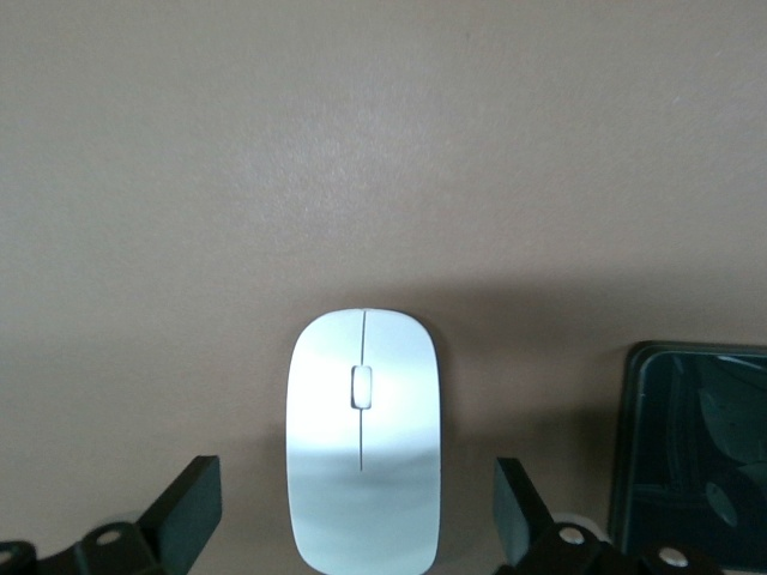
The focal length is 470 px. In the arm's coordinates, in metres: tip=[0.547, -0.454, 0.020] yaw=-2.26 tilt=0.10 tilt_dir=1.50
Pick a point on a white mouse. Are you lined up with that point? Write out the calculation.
White mouse: pixel (361, 439)
Spot straight below the gripper: (359, 463)
Offset right in the picture ≈ 0.000 m
Offset up in the picture ≈ 0.009 m
Picture right, in the arm's axes = (cos(yaw), sin(yaw)) = (cos(-2.26), sin(-2.26)) = (-0.636, -0.772)
Picture up, in the arm's axes = (-sin(yaw), cos(yaw)) = (0.772, -0.636)
Move = offset right · picture right + offset up · picture up = 0.000 · (-0.636, -0.772) + 0.009 · (0.772, -0.636) = (0.007, -0.006) m
Target = tip + move = (0.547, -0.454) + (0.007, -0.006) = (0.554, -0.460) m
Length of the move = √(0.007² + (-0.006)²) = 0.009 m
Lined up (within 0.02 m)? 0.009 < 0.02, so yes
